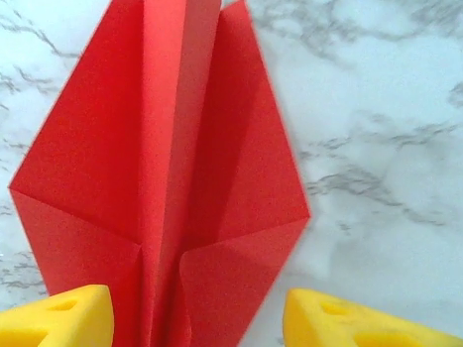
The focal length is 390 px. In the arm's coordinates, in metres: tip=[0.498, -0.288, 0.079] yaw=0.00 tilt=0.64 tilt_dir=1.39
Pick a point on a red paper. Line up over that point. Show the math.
Red paper: at (158, 188)
Where the gripper would land: (182, 280)
Gap right in the image ≈ -0.010 m
Gap up in the image ≈ 0.034 m
Image right, in the arm's axes = (cos(yaw), sin(yaw)) = (cos(0.00), sin(0.00)) = (1.000, 0.000)
Image up, in the arm's axes = (-sin(yaw), cos(yaw)) = (0.000, 1.000)
Move = gap right · image right + gap up · image up = -0.010 · (1.000, 0.000) + 0.034 · (0.000, 1.000) = (-0.010, 0.034) m
New position = tip + move = (0.498, -0.288) + (-0.010, 0.034) = (0.488, -0.254) m
Distance to move = √((-0.010)² + 0.034²) = 0.035 m
Lined up before the move (within 0.02 m)? 0.035 ≥ 0.02, so no
